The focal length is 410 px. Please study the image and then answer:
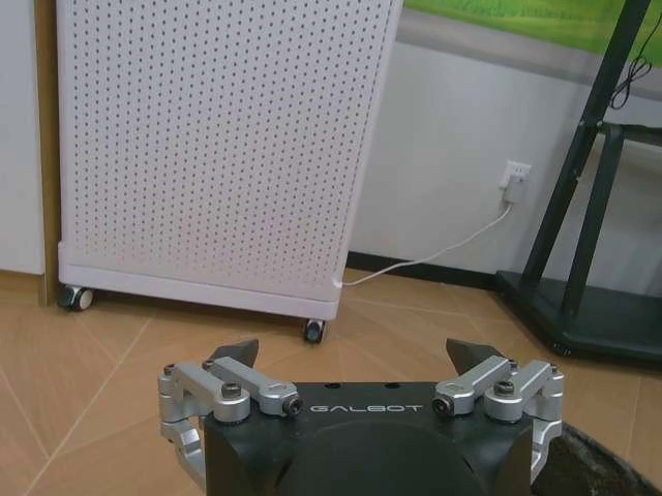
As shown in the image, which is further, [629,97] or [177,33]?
[629,97]

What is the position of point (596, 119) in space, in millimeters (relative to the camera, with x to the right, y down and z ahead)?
(713, -362, 1092)

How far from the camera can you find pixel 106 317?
81.1cm

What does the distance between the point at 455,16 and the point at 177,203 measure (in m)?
0.913

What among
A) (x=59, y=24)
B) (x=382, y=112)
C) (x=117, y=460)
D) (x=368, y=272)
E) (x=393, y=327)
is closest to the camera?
(x=117, y=460)

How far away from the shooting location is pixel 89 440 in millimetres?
536

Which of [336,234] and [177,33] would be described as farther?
[336,234]

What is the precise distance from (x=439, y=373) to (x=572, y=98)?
93.7 centimetres

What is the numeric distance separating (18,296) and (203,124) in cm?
52.0

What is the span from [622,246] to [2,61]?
1716 mm

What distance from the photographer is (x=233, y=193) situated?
75.4 cm

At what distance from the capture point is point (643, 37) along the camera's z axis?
1.160m

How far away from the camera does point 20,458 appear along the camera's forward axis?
19.43 inches

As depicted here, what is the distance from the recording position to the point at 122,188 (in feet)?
2.419

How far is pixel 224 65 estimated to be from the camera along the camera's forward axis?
2.233 ft

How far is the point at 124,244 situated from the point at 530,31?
3.894ft

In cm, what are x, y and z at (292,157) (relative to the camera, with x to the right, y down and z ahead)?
(-7.4, -17.3, 74.0)

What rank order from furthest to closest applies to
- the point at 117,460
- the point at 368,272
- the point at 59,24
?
the point at 368,272
the point at 59,24
the point at 117,460

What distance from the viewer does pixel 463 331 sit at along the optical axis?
42.33 inches

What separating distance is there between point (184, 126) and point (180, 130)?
11 millimetres

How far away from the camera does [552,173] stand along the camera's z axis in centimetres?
128.0

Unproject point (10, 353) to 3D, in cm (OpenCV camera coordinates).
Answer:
(-52.9, 16.7, 66.1)

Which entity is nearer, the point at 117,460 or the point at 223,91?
the point at 117,460
